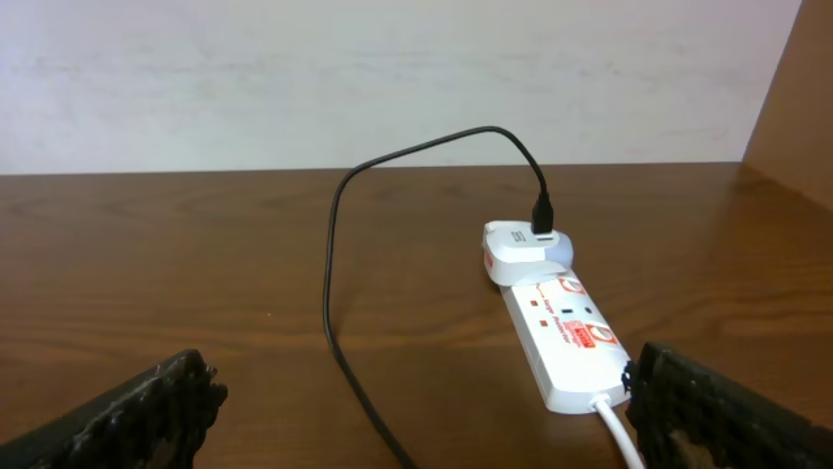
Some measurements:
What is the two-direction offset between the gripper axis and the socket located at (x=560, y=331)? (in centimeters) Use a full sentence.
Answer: The in-plane displacement from the gripper axis to the socket located at (x=560, y=331) amounts to 10.3 centimeters to the right and 11.6 centimeters down.
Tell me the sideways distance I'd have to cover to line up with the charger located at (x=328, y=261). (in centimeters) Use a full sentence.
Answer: Measured left/right from the fingertips, the charger located at (x=328, y=261) sits 7.5 centimeters to the left.
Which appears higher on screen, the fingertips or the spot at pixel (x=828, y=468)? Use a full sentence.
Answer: In the picture, the fingertips appear higher than the spot at pixel (x=828, y=468).
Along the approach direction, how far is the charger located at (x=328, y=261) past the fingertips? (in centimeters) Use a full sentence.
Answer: The approach depth from the fingertips to the charger located at (x=328, y=261) is about 25.5 centimeters.
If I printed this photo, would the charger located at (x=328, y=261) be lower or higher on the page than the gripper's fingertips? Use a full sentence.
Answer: In the photo, the charger located at (x=328, y=261) appears higher than the gripper's fingertips.
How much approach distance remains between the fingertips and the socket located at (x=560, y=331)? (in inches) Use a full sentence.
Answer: In the gripper's forward direction, the gap from the tips to the socket located at (x=560, y=331) measures 6.7 inches.
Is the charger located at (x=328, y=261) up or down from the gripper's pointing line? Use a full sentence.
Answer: For pointing at the charger located at (x=328, y=261), the required vertical shift in the tool frame is down.
